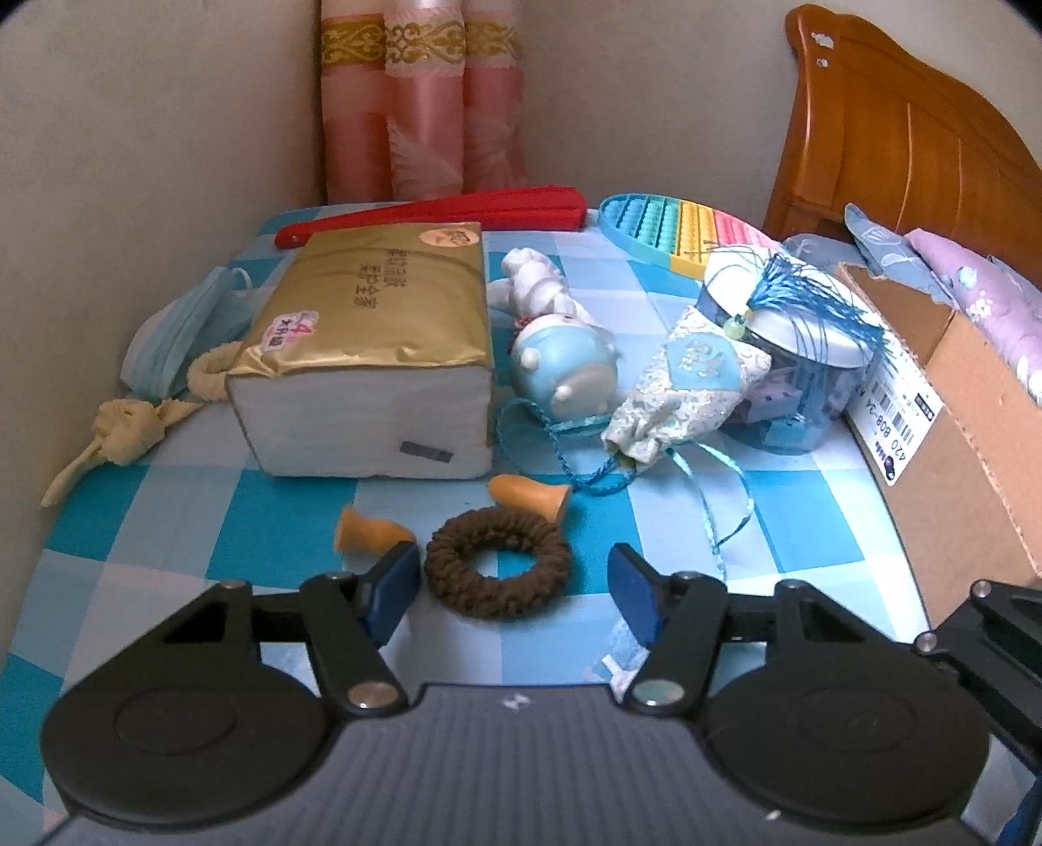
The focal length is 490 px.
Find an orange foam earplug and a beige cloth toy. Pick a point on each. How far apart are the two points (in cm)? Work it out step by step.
Orange foam earplug: at (515, 492), depth ~ 18.3 cm
Beige cloth toy: at (128, 427), depth ~ 17.6 cm
Gap across the image ~ 18.5 cm
Depth gap = 18.3 - 17.6 = 0.7 cm
Distance = sqrt(gap across the image**2 + depth gap**2) = sqrt(18.5**2 + 0.7**2) = 18.5 cm
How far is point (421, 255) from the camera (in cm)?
21.0
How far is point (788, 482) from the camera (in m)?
0.21
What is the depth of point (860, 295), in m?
0.22
